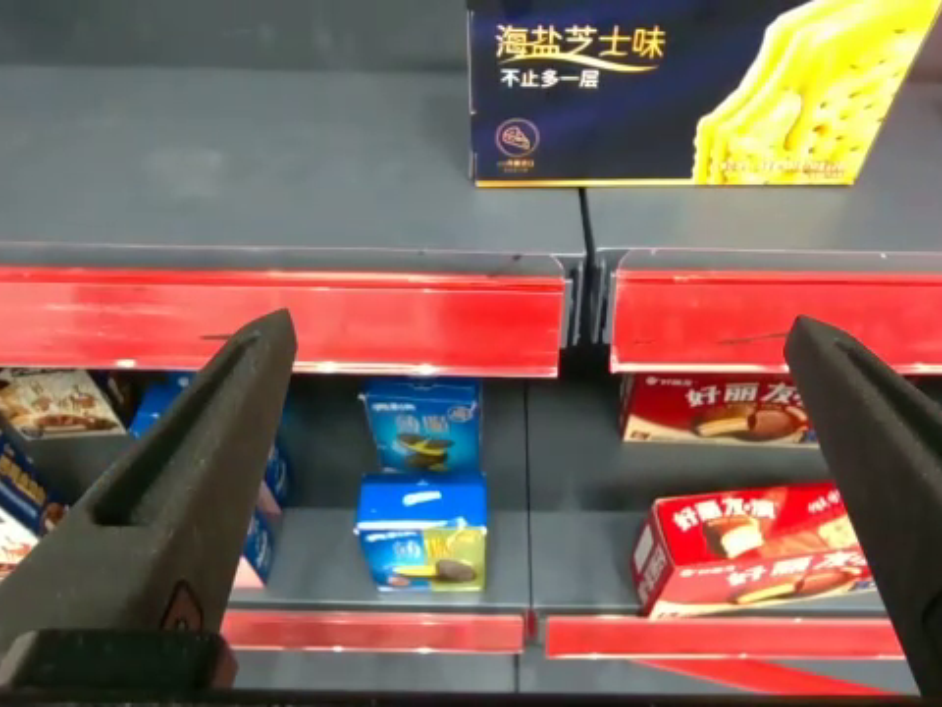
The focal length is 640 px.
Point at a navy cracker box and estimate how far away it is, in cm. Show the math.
Location: (656, 91)
Edges: (471, 93), (895, 93)
Span in the image = 895 − 471 = 424 px
Actual span ≈ 15.7 cm
Distance = focal length × actual span ÷ span in the image = 640 × 15.7 ÷ 424 = 23.7 cm
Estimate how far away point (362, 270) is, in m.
0.249
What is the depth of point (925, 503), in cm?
8.4
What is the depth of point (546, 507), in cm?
61.6
